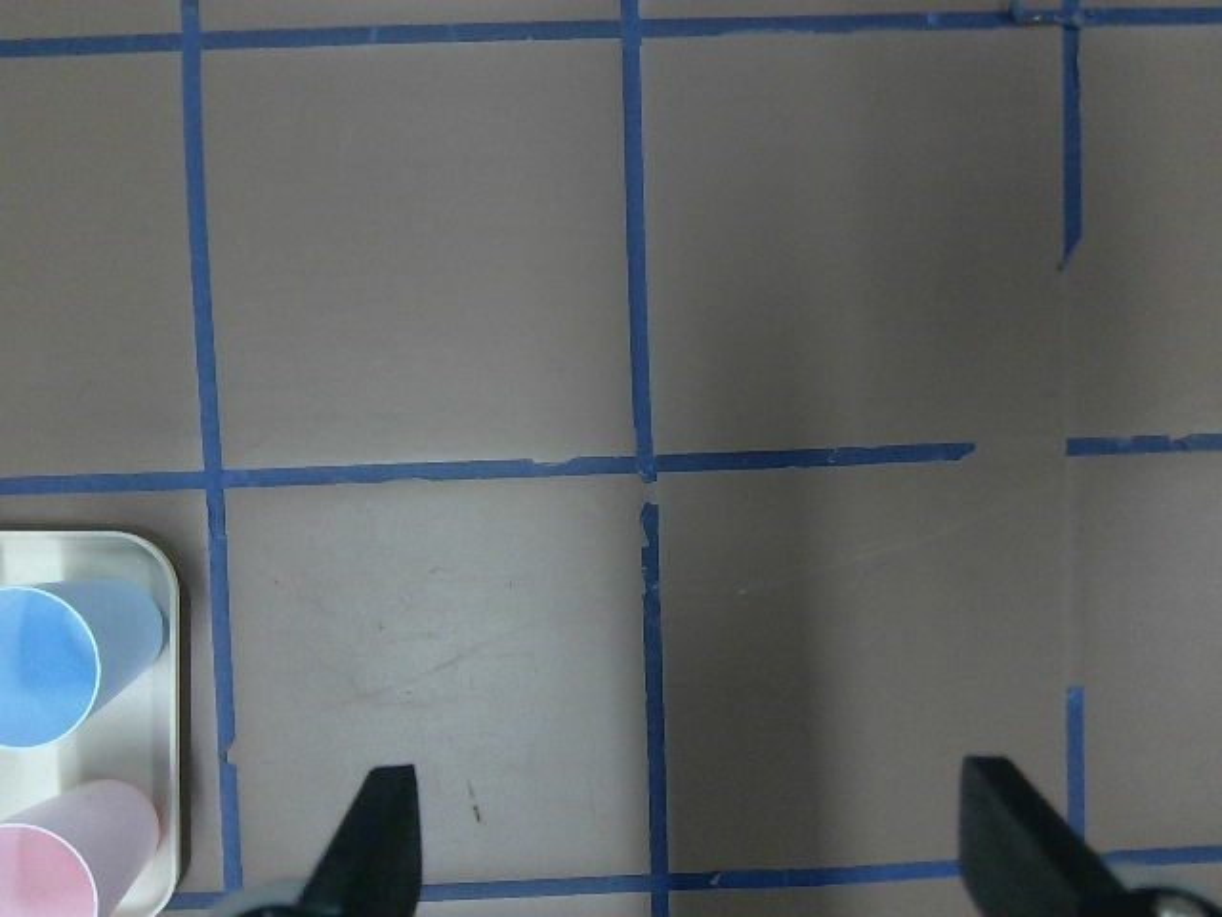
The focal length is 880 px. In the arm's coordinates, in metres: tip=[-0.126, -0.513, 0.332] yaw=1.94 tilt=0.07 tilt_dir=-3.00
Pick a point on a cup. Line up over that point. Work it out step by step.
Cup: at (107, 648)
Spot straight below the gripper: (629, 543)
Gap right in the picture ≈ -0.260 m
Gap up in the picture ≈ -0.043 m
Picture right, in the arm's axes = (cos(yaw), sin(yaw)) = (cos(1.94), sin(1.94)) = (-0.361, 0.933)
Picture up, in the arm's axes = (-sin(yaw), cos(yaw)) = (-0.933, -0.361)
Move = gap right · picture right + gap up · picture up = -0.260 · (-0.361, 0.933) + (-0.043) · (-0.933, -0.361) = (0.134, -0.227) m
Goal = tip + move = (-0.126, -0.513) + (0.134, -0.227) = (0.008, -0.740) m
Distance to move = √(0.134² + (-0.227)²) = 0.264 m
Lined up already (within 0.02 m)? 0.264 ≥ 0.02, so no
